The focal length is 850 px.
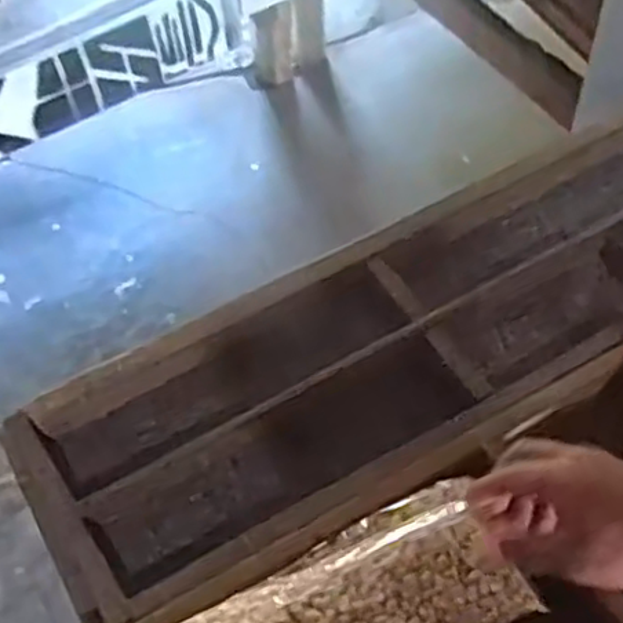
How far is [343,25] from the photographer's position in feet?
8.639

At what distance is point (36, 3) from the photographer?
2613mm

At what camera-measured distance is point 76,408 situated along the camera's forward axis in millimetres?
692

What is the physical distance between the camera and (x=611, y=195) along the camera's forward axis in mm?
814

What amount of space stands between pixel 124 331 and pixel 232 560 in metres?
1.417

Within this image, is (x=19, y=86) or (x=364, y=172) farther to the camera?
(x=364, y=172)

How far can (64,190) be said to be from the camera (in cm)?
211.2

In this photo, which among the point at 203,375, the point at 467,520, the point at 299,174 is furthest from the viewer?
the point at 299,174

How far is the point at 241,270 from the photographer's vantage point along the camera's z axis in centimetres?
203.4

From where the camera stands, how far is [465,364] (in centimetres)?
67.1

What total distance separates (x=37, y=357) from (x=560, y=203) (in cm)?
132.4

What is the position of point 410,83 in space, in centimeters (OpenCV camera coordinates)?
(26.1, -59.1, 226.5)

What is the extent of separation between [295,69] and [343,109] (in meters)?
0.162

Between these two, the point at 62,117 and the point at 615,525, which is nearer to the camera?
the point at 615,525

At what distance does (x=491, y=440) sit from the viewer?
1.995 feet

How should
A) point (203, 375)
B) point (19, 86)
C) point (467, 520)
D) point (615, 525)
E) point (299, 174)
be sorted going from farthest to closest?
1. point (299, 174)
2. point (19, 86)
3. point (203, 375)
4. point (467, 520)
5. point (615, 525)

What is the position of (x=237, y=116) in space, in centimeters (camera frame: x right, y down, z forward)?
(-18.4, -49.5, 225.4)

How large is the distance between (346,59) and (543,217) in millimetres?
1674

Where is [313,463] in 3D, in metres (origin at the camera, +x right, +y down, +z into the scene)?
(0.002, 0.121, 0.667)

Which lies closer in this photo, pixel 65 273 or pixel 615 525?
pixel 615 525

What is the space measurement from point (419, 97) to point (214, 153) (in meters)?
0.552

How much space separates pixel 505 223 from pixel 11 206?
5.194 feet

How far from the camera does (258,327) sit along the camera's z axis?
0.740 m
